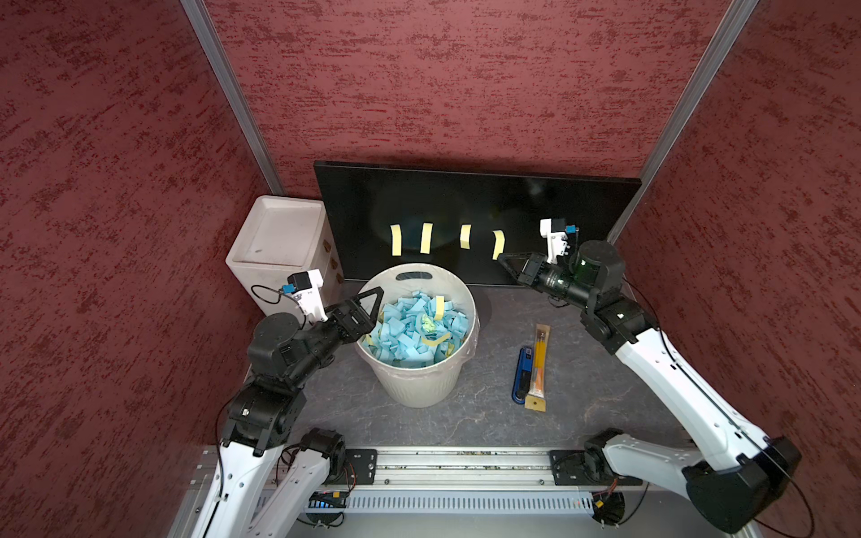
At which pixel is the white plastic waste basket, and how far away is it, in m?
(420, 340), 0.713 m
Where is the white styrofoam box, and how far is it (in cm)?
(281, 238), 89.1 cm
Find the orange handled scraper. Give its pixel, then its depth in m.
(536, 401), 0.845 m
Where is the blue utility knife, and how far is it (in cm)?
(521, 381), 85.9 cm
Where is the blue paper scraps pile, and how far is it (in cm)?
(421, 329), 74.0 cm
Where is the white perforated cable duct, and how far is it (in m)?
(351, 501), 0.716 m
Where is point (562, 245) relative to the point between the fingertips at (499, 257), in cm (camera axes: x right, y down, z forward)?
11.0, -2.1, -5.5
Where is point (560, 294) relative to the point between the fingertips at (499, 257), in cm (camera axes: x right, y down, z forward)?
9.4, 7.0, -9.2
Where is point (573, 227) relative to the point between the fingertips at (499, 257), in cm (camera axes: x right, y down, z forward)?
12.8, -5.4, -6.3
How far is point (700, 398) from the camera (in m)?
0.43
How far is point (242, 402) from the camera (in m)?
0.44
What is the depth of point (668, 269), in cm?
96.0
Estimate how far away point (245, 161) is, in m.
0.93
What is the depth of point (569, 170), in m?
1.05
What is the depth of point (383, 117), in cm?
91.2
